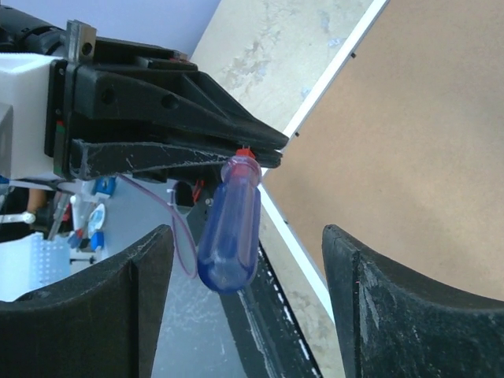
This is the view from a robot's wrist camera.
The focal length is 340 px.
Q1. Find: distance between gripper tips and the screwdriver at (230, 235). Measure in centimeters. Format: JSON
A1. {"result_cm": 3.7}

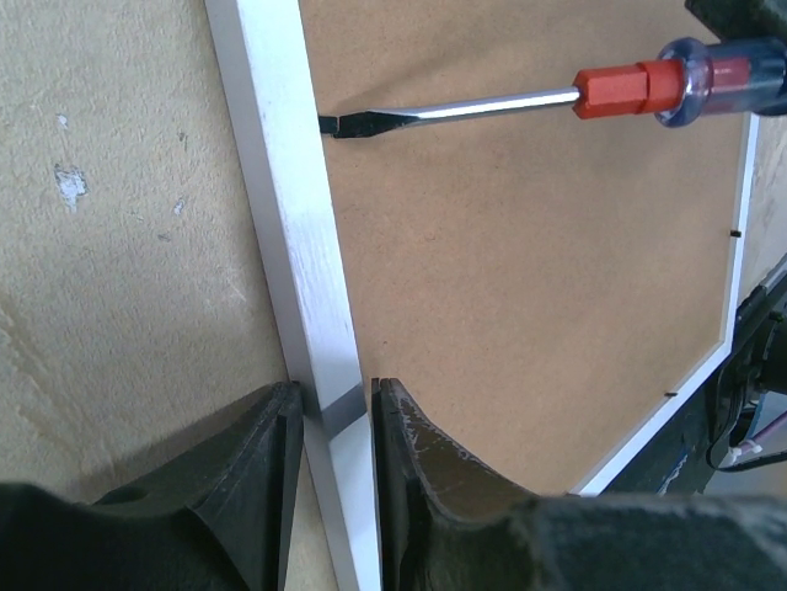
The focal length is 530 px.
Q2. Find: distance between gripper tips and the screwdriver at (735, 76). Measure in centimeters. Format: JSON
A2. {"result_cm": 12.4}

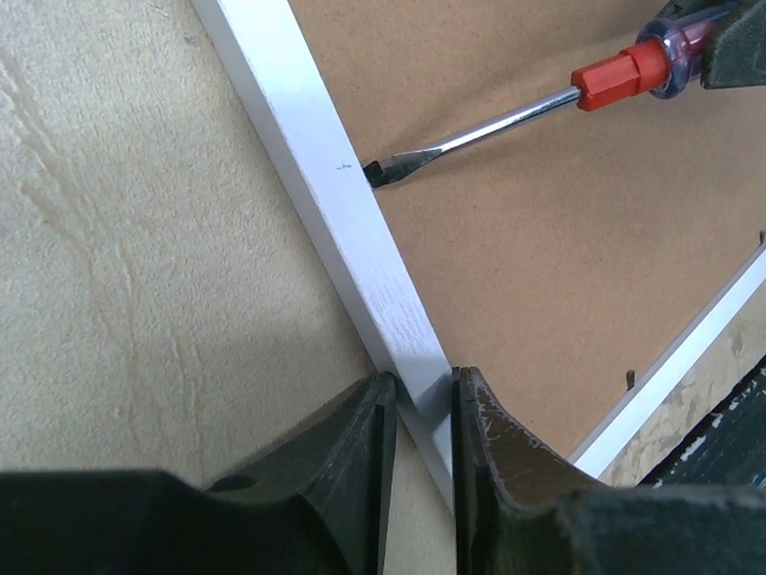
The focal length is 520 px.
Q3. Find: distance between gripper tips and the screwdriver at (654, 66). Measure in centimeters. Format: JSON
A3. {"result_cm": 10.3}

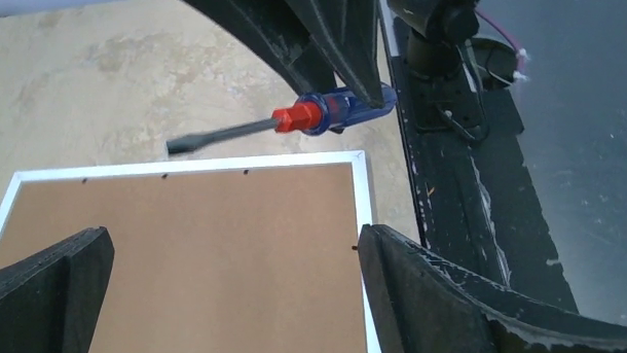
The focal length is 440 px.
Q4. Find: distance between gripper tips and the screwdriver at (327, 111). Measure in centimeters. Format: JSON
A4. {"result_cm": 8.3}

